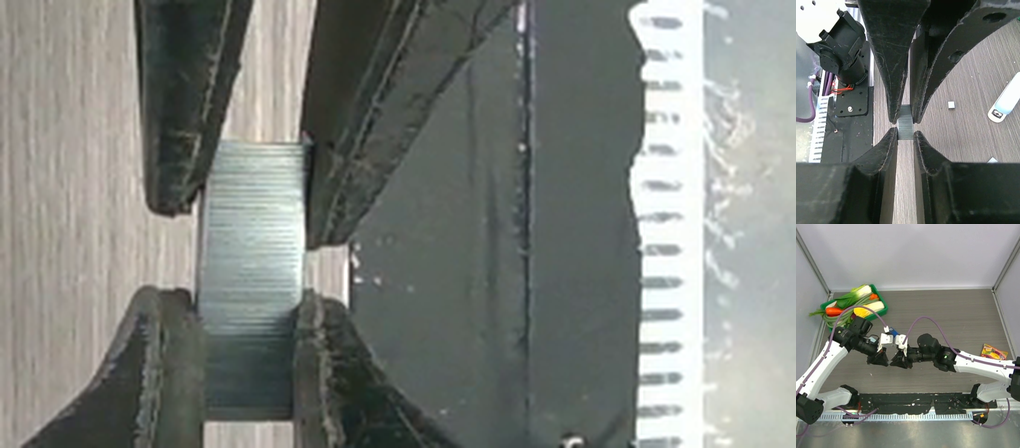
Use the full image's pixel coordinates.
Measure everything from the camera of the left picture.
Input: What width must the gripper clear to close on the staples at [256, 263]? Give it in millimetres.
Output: 13 mm.
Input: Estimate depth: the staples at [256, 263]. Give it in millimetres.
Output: 137 mm.
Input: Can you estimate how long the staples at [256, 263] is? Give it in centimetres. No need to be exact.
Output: 3 cm.
